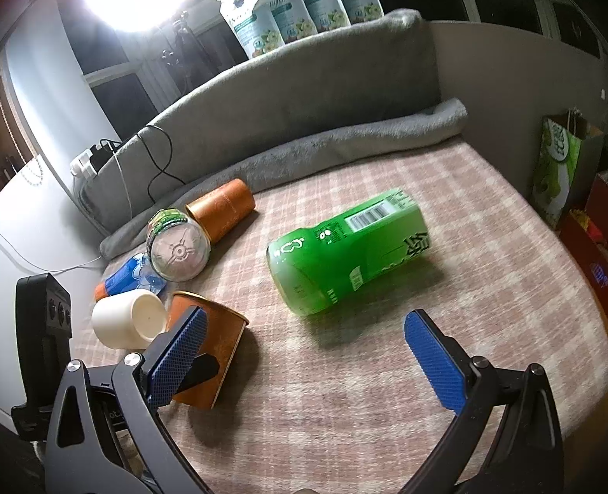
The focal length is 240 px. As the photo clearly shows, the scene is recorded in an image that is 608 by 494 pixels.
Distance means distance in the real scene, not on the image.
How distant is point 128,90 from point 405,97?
1.100 m

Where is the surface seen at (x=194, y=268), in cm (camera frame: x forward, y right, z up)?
(27.1, -13.3, -2.7)

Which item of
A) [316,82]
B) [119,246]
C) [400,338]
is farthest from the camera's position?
[119,246]

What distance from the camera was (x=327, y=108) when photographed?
0.307 m

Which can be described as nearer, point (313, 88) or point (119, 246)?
point (313, 88)

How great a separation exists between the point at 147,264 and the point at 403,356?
0.302 meters

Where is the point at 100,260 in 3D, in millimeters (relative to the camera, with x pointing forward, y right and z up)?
(483, -564, -43)

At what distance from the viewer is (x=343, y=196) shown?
27.9 centimetres

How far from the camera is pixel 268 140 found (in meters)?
0.345

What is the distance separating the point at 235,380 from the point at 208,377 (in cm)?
4.4

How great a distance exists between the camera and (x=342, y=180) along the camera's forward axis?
0.985ft

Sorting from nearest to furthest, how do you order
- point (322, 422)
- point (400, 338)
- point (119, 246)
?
point (322, 422), point (400, 338), point (119, 246)

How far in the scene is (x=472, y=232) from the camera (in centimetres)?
17.5

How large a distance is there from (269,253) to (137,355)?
0.114m

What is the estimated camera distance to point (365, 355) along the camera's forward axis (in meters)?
0.150

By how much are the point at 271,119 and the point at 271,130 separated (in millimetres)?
19

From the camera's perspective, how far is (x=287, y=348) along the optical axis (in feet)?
0.578

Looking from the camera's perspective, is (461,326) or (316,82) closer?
(461,326)

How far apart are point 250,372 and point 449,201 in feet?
0.804

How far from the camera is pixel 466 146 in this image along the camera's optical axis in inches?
9.70

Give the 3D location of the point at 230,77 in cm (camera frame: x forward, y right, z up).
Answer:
(27.0, -10.6, 24.4)

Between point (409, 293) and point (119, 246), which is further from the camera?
point (119, 246)

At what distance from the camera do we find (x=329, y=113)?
0.313 metres
